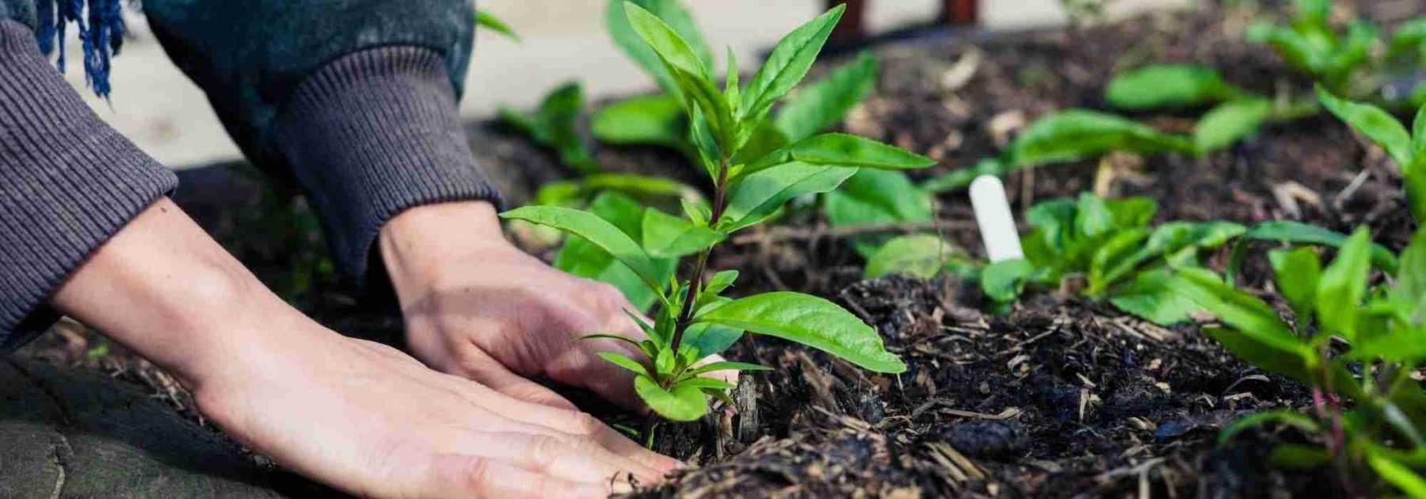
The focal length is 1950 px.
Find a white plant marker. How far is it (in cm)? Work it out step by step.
Pixel: (996, 220)
Endpoints: (981, 176), (1007, 258)
Apparent size = sqrt((1007 - 981)^2 + (258 - 176)^2) = 86 px
Actual size: about 5.0 cm
Depth = focal length * actual size / apparent size = 1950 * 5.0 / 86 = 113.4 cm
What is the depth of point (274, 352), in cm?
90.5
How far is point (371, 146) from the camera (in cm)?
108.3
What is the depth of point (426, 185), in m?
1.06
